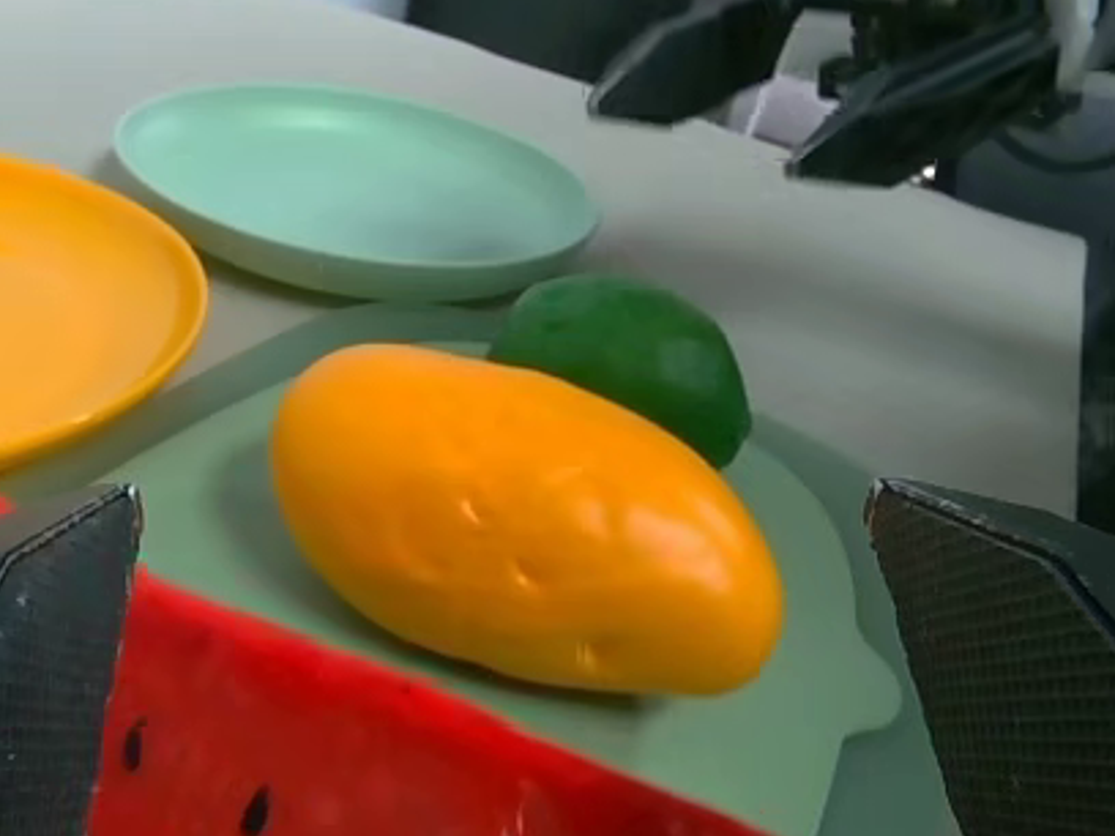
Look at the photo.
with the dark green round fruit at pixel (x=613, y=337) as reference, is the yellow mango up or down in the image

Down.

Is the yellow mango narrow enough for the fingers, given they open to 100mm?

Yes.

